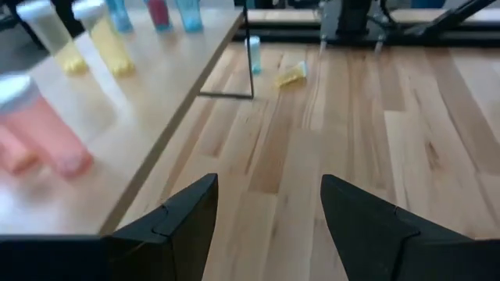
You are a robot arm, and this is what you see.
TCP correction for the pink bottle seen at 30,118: 5.3 inches to the left, 0.8 inches up
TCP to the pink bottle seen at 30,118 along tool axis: 1.5 inches
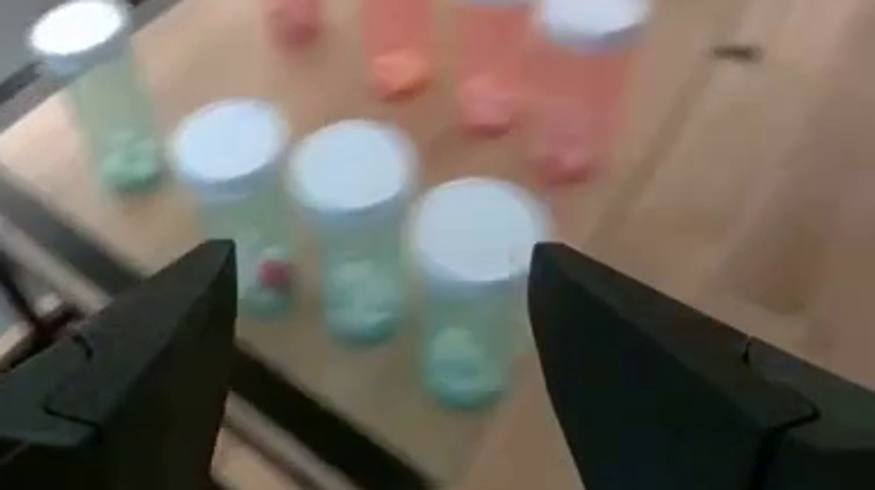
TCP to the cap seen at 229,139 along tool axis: 2.7 inches
